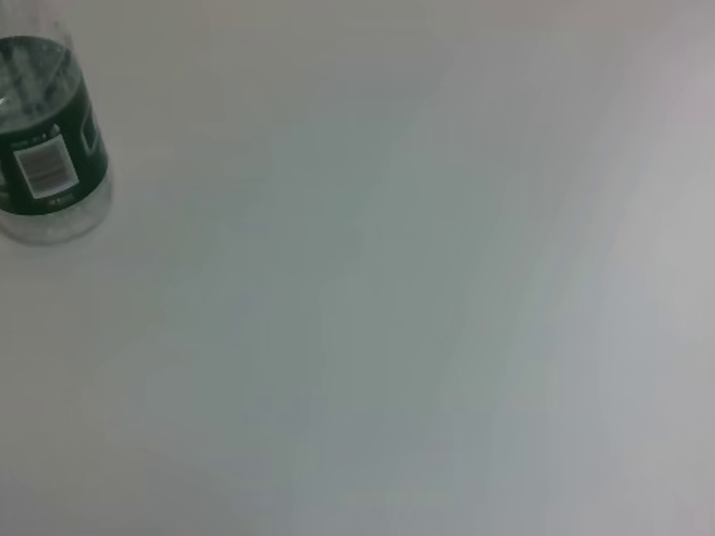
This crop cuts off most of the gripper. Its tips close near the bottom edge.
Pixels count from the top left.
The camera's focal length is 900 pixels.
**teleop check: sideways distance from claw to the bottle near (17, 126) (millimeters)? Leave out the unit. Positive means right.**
-124

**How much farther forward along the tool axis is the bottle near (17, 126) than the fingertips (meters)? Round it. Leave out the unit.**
0.24

